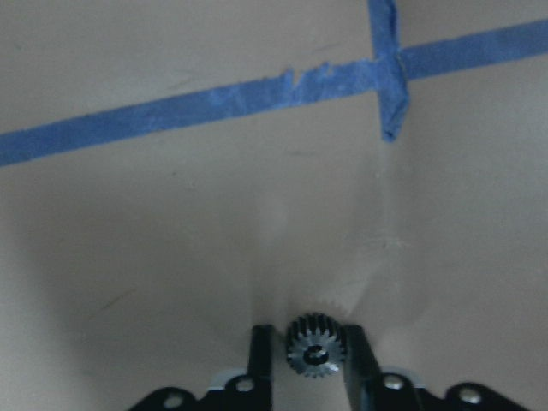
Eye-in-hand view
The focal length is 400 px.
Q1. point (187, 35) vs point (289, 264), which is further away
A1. Point (289, 264).

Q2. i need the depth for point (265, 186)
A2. 13.4 centimetres.

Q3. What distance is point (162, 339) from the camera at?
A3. 15.3 centimetres.

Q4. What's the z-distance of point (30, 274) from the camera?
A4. 14.5 centimetres.

